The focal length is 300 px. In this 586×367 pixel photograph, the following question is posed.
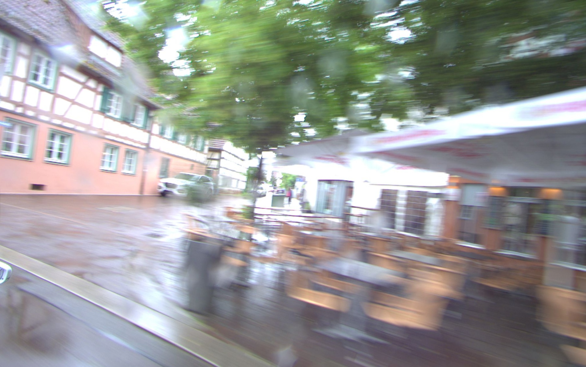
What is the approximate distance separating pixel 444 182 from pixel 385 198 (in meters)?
3.94

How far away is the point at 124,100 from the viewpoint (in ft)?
50.1

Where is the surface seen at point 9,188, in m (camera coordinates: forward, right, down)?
(10.47, -9.89, -0.09)

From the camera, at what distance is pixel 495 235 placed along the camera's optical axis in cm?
904

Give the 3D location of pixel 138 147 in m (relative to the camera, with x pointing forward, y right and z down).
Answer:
(16.72, -8.64, -2.34)

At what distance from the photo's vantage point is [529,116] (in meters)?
2.69

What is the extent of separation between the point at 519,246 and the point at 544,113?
7596mm

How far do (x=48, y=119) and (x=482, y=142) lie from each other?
1440cm

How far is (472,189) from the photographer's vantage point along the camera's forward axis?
32.3 ft

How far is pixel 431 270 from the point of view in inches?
438

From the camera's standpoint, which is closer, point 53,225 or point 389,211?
point 53,225

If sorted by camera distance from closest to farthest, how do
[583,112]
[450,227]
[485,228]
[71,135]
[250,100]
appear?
[583,112]
[250,100]
[485,228]
[450,227]
[71,135]

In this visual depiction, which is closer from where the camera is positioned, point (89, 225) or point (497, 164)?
point (497, 164)

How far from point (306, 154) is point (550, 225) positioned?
21.8 feet

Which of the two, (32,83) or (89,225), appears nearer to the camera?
(89,225)

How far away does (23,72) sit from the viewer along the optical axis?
1058 centimetres

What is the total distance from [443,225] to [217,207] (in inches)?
373

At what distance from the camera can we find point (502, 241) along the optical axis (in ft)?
29.2

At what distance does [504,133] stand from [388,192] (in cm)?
1257

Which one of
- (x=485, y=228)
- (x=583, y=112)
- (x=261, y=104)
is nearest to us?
(x=583, y=112)

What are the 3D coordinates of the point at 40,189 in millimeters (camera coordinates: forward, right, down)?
(11702, -9867, -97)

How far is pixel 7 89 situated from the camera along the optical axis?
1015cm

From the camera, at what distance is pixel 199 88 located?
10.1 ft
